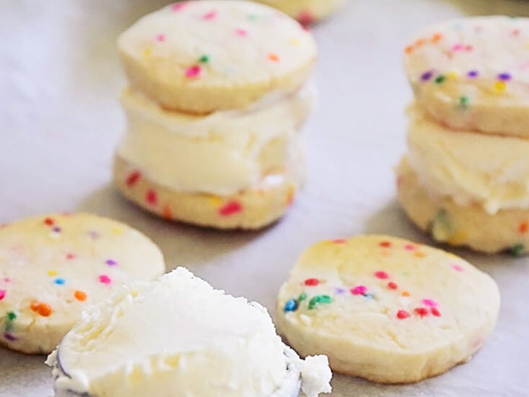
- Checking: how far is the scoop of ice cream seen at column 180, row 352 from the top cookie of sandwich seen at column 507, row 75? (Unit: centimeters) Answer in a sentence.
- distance from the scoop of ice cream seen at column 180, row 352 to the top cookie of sandwich seen at column 507, row 75 is roughly 14.3 centimeters
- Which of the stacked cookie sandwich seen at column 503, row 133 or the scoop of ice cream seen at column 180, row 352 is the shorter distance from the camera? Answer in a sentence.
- For the stacked cookie sandwich seen at column 503, row 133 versus the scoop of ice cream seen at column 180, row 352, closer to the camera is the scoop of ice cream.
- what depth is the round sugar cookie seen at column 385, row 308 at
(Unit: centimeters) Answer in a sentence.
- The estimated depth of the round sugar cookie seen at column 385, row 308 from the camera is 33.6 centimeters.
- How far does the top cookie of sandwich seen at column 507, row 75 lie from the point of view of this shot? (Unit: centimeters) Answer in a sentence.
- The top cookie of sandwich seen at column 507, row 75 lies at roughly 36.7 centimeters from the camera.
